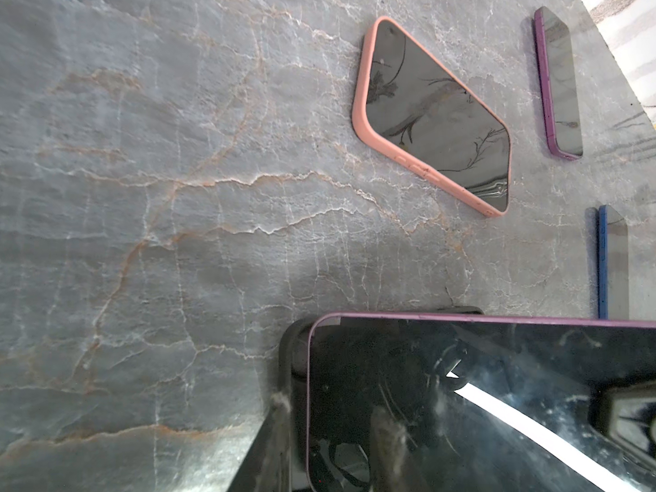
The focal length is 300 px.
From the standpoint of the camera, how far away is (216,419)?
116mm

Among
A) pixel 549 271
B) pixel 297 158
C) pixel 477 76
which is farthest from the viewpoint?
pixel 549 271

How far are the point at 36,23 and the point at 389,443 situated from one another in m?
0.16

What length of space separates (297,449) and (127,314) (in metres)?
0.08

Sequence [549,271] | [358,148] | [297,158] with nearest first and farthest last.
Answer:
[297,158] → [358,148] → [549,271]

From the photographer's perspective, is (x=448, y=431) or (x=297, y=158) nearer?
(x=448, y=431)

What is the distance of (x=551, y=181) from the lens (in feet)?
0.99

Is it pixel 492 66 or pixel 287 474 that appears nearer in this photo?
pixel 287 474

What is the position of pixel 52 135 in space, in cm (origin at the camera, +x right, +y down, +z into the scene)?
(-9.1, -3.4, 10.0)

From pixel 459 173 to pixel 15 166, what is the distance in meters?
0.22

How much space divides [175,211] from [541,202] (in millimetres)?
314

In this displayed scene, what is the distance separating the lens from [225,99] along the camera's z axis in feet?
0.43

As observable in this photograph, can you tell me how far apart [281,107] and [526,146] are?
0.25 meters

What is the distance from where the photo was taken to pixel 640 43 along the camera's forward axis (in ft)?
1.63

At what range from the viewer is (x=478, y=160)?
0.706 feet

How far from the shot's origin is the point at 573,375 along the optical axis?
0.11m

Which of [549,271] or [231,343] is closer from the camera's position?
[231,343]

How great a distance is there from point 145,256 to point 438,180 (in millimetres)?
165

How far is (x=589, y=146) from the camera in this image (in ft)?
1.22

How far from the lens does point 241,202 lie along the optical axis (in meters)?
0.13

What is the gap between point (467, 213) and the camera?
0.22 meters

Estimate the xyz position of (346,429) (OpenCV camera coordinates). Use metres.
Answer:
(0.007, 0.066, 0.115)

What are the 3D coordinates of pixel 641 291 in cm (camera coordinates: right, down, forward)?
(45.1, 6.1, 42.8)
